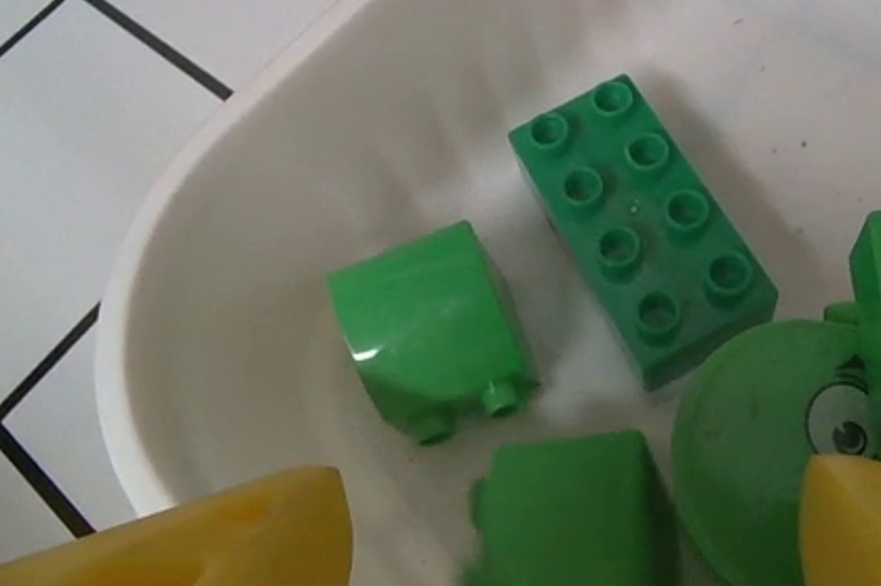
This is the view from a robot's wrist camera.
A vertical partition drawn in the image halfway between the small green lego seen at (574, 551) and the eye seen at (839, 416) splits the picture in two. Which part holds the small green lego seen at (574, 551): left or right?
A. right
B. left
B.
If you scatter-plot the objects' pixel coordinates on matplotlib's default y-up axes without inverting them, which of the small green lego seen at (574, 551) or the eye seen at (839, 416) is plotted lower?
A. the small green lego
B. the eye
B.
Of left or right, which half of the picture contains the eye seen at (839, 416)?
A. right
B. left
A.
